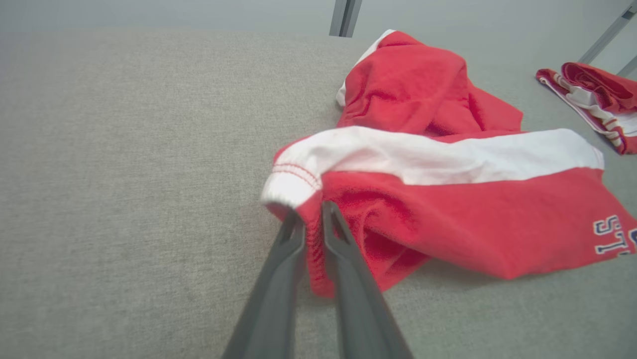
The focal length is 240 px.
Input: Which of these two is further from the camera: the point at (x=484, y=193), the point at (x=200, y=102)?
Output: the point at (x=200, y=102)
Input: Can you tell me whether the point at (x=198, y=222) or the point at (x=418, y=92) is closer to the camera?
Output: the point at (x=198, y=222)
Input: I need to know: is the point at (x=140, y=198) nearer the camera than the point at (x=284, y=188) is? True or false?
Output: false
